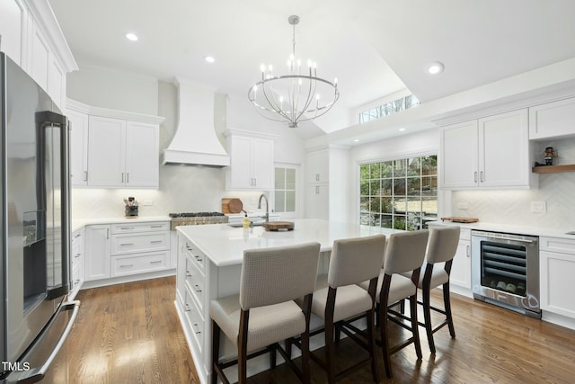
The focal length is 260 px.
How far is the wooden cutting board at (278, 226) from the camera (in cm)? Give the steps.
Edges: (262, 225), (294, 225)
Physical size ~ 31.3 cm
Size in pixels = 294 - 262 = 32 px
Depth = focal length * physical size / size in pixels = 260 * 31.3 / 32 = 254.3 cm
